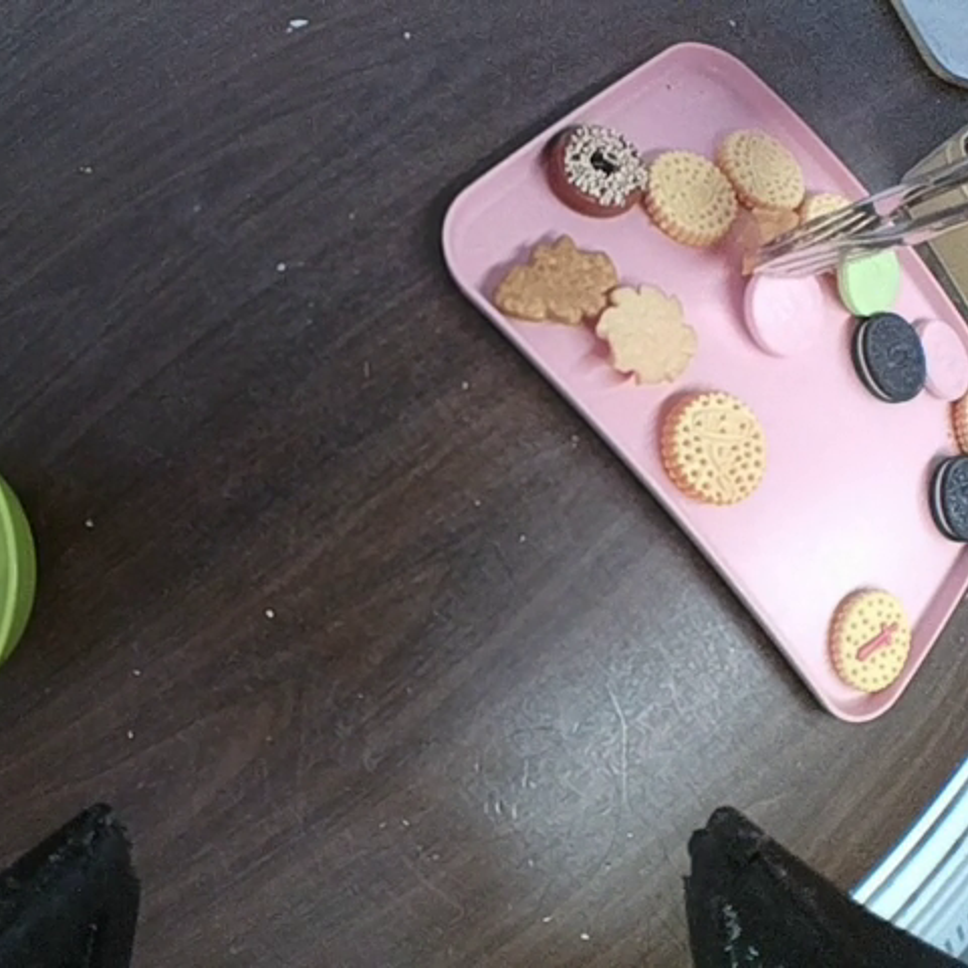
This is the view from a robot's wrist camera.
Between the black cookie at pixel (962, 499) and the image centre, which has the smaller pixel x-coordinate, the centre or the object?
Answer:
the centre
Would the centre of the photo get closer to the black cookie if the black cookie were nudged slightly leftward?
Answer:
yes
